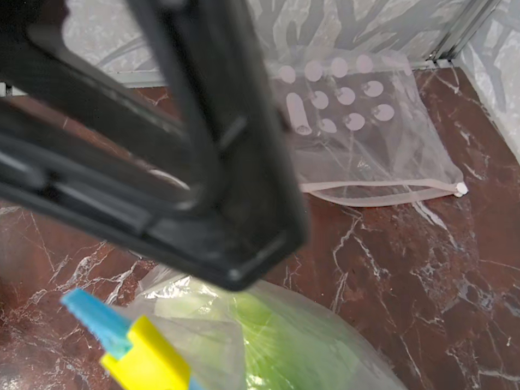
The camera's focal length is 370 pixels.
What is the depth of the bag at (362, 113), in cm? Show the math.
Actual span ≈ 21.7 cm
Edge pixels: (345, 52), (388, 205)
Span in pixels = √((388 − 345)² + (205 − 52)²) = 159 px
Depth = focal length × actual span ÷ span in pixels = 370 × 21.7 ÷ 159 = 50.5 cm
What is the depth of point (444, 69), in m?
0.60
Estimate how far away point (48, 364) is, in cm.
35.0
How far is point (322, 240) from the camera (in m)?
0.44
